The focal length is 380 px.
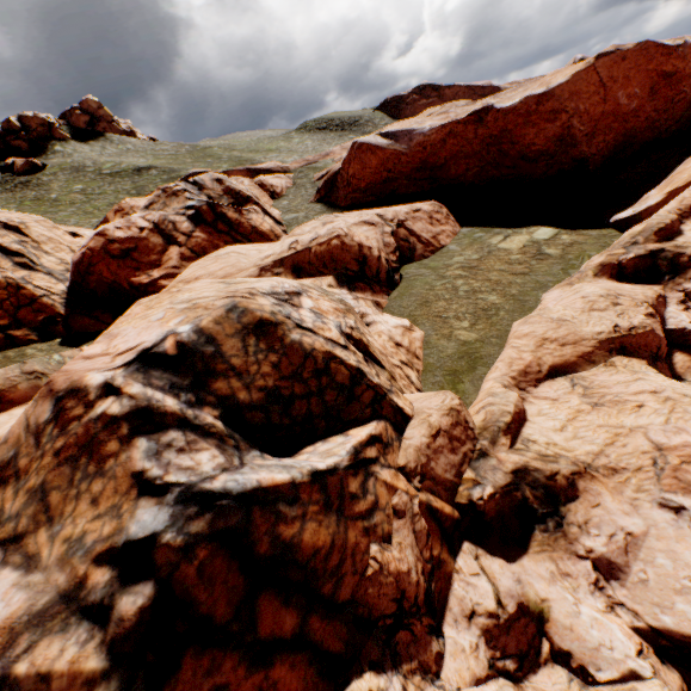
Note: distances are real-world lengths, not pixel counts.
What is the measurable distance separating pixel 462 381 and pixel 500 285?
8.31 m

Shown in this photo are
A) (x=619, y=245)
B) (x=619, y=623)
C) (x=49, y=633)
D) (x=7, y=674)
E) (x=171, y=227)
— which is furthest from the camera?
(x=171, y=227)

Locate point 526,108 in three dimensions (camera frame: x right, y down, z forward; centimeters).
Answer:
(1419, -1856, 2897)

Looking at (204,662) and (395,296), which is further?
(395,296)

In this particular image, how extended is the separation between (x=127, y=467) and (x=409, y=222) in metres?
23.6

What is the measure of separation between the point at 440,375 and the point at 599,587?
8665mm

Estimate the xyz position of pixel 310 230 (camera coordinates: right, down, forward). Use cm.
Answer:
(-221, -747, 2478)

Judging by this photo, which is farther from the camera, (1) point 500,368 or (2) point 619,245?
(2) point 619,245

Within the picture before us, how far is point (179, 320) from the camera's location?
9484 millimetres

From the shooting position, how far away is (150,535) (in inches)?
242

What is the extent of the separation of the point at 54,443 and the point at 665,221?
23.4 metres

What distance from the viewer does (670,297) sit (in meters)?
15.3

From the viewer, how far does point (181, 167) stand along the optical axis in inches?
2248

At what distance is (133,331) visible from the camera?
32.5 feet

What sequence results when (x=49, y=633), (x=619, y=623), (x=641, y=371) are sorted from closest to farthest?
1. (x=49, y=633)
2. (x=619, y=623)
3. (x=641, y=371)

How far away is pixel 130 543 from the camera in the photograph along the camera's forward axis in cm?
610

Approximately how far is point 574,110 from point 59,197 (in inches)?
2278

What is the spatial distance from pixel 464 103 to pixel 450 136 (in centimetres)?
1214

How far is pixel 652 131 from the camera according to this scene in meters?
31.7

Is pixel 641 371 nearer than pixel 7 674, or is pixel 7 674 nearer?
pixel 7 674

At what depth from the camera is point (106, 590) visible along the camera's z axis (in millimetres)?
5814

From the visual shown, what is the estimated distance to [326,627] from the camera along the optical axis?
6.81m

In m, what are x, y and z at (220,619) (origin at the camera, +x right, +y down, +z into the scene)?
(-1.93, 4.24, 6.07)
